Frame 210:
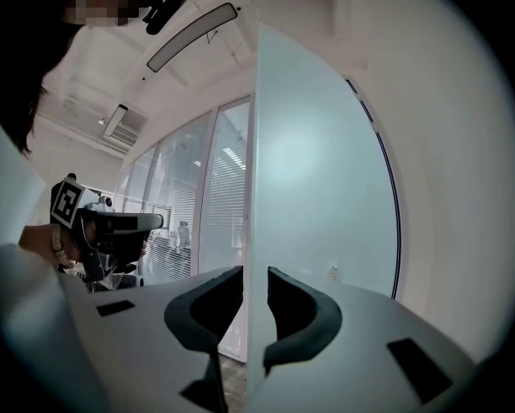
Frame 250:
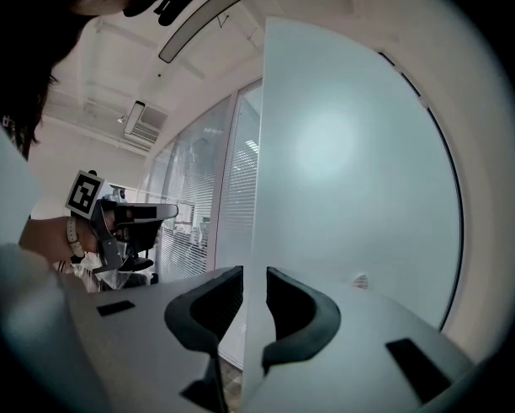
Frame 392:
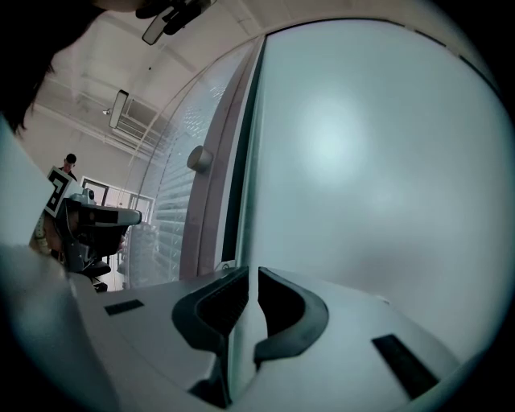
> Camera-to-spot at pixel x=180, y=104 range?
The camera is 0.44 m from the spot at pixel x=180, y=104.
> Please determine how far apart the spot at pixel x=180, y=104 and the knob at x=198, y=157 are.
It's about 0.63 m.
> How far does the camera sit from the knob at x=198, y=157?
Roughly 0.13 m.
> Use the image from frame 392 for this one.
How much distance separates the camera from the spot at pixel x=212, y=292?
Estimated at 0.06 m.
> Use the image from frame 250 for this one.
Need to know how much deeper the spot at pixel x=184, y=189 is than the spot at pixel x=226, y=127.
The spot at pixel x=184, y=189 is farther by 0.19 m.
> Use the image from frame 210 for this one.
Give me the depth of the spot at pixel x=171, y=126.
The camera is 1.50 m from the spot at pixel x=171, y=126.
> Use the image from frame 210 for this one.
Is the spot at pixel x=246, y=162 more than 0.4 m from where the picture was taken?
Yes
